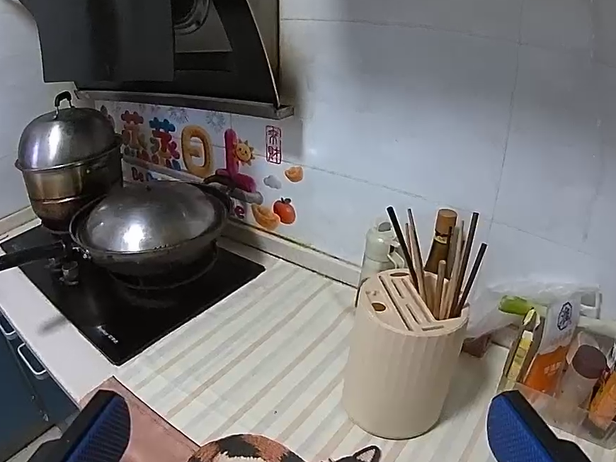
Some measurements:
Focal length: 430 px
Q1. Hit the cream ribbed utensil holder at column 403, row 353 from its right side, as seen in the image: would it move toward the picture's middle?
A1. Yes.

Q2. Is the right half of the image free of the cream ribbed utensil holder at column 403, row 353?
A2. No.

